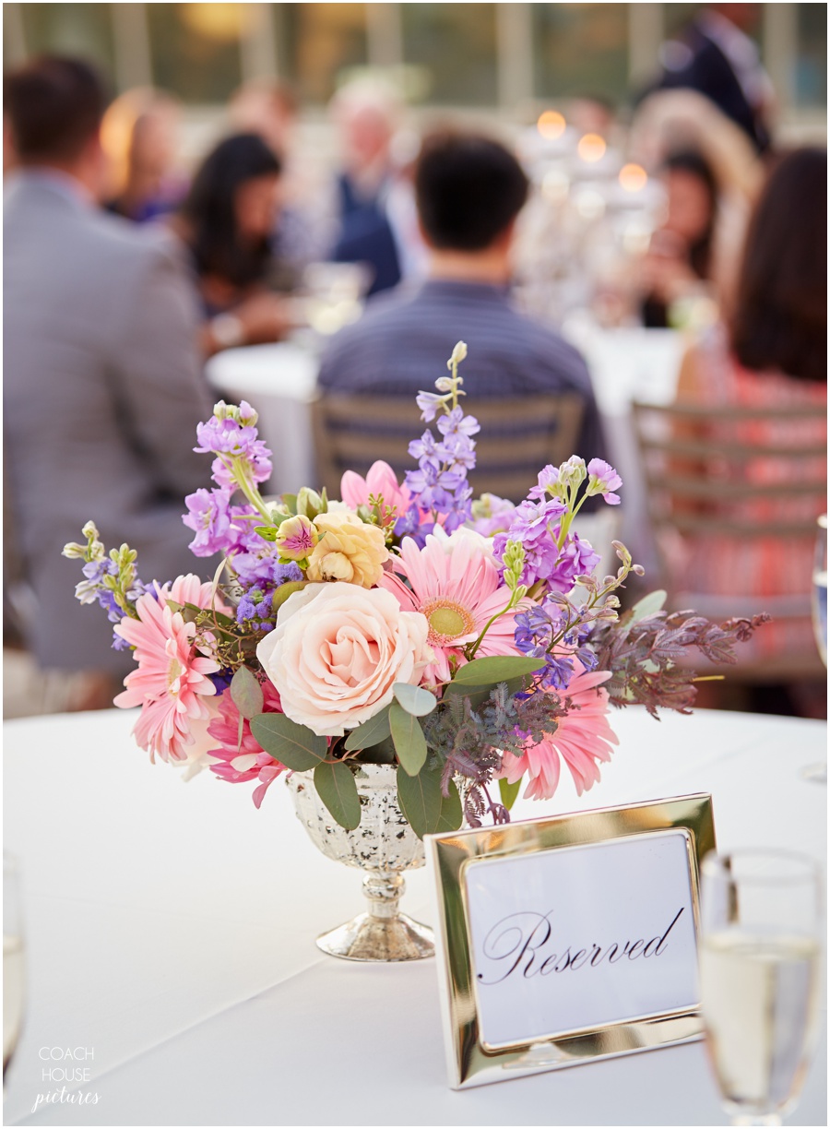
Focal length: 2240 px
**Measure how far the floral centerpiece at 392,630 and the vase pedestal foot at 378,939 are from each other.
(A) 129 millimetres (B) 217 millimetres**
(B) 217 millimetres

**Estimate, in the real 3D scene, the distance from the dark purple foliage sprig at 663,654 to the surface at 786,763.
(A) 1637 millimetres (B) 407 millimetres (C) 203 millimetres (D) 817 millimetres**
(B) 407 millimetres

**What's the distance to the floral centerpiece at 392,630 from the camera position?
(A) 2363 millimetres (B) 1111 millimetres (C) 5026 millimetres**
(B) 1111 millimetres

**farther from camera: the dark purple foliage sprig at 663,654 or the surface at 786,763?
(A) the dark purple foliage sprig at 663,654 (B) the surface at 786,763**
(B) the surface at 786,763

**How far is the surface at 604,885 located from the mercury glass compote vase at 377,863?
(A) 142 millimetres (B) 38 millimetres (C) 74 millimetres**
(A) 142 millimetres

**Depth estimate for the vase pedestal foot at 378,939, please.
(A) 2035 millimetres (B) 754 millimetres (C) 1239 millimetres (D) 3343 millimetres**
(C) 1239 millimetres

